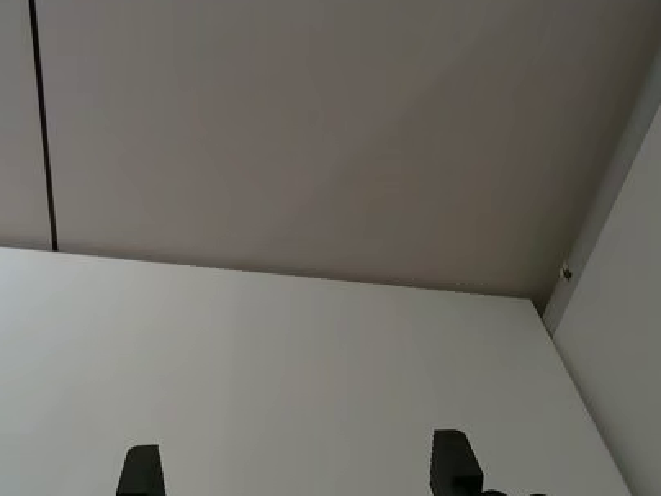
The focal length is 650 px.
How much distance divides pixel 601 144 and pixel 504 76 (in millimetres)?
95

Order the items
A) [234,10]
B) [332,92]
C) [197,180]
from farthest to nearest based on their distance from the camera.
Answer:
[197,180] → [332,92] → [234,10]

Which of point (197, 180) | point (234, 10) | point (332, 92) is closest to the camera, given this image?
point (234, 10)

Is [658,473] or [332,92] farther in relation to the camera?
[332,92]

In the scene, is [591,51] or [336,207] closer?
[591,51]

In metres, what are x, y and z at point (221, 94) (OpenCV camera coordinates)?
(-0.080, -0.112, 0.473)

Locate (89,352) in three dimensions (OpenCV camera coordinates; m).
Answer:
(-0.169, 0.073, 0.434)

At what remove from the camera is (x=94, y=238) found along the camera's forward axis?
53.1 centimetres

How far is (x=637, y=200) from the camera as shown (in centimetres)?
44.8

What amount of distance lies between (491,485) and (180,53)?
1.161 feet

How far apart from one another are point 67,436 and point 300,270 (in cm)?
24.6

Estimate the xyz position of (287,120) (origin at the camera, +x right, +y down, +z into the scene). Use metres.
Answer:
(-0.033, -0.094, 0.486)

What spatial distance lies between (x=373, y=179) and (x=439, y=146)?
0.06 meters

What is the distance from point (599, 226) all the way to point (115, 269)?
1.234ft

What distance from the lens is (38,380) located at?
1.330 ft

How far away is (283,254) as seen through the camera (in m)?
0.55

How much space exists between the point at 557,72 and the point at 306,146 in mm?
184

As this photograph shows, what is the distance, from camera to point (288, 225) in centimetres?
53.2

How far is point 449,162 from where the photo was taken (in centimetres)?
50.8

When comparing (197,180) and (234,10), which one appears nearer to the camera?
(234,10)

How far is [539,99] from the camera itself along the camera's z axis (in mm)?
484

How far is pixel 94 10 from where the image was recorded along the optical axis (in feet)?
1.44

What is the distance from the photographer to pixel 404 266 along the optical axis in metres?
0.56
